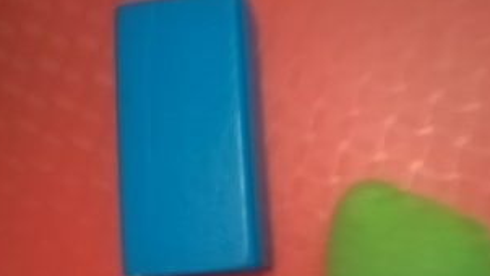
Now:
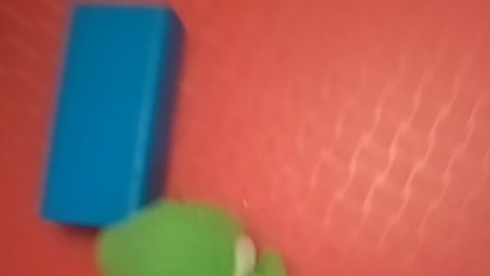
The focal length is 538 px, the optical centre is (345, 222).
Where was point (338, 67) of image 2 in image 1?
[453, 33]
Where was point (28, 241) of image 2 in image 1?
out of view
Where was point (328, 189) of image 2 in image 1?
[470, 181]
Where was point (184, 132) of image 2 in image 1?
[278, 140]
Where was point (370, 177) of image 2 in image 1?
out of view
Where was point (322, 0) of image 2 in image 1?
out of view
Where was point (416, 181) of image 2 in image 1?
out of view
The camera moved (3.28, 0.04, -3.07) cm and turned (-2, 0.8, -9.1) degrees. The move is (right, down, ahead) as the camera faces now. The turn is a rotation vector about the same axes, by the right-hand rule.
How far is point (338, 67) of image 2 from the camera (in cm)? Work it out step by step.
In image 1: (453, 33)
Lens distortion: small
With the camera's turn undone = (453, 33) rotated by (2, -0.8, 9.1) degrees = (477, 32)
Disparity in x = 477 - 338 = 139 px
Pixels from centre = 477 - 345 = 132 px
Depth = (focal length * move right - pixels from centre * move ahead) / disparity = (538 * 3.28 - 132 * (-3.07)) / 139 = (1764.64 - (-405.24)) / 139 = 2169.88 / 139 = 15.6 cm
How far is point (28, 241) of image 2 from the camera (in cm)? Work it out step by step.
In image 1: out of view, so can't triangulate
Depth by eye: about 15.4 cm
